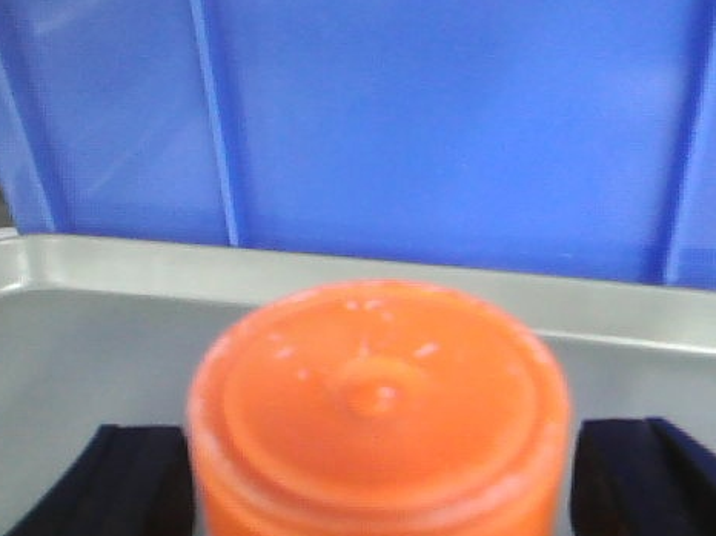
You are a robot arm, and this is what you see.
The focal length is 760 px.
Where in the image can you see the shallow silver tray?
(66, 320)
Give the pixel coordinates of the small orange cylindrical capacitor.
(380, 444)
